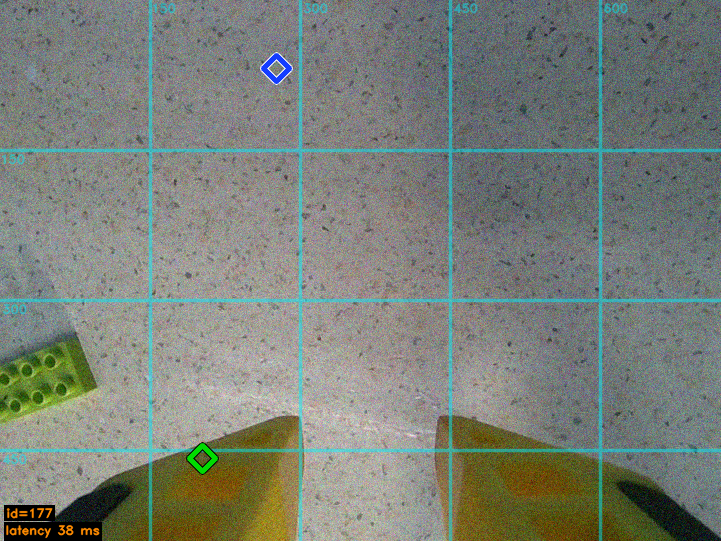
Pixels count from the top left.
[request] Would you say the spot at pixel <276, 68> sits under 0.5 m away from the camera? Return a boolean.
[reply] True
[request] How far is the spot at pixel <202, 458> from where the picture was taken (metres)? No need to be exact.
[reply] 0.07 m
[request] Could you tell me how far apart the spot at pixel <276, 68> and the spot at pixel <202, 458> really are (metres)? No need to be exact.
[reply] 0.19 m
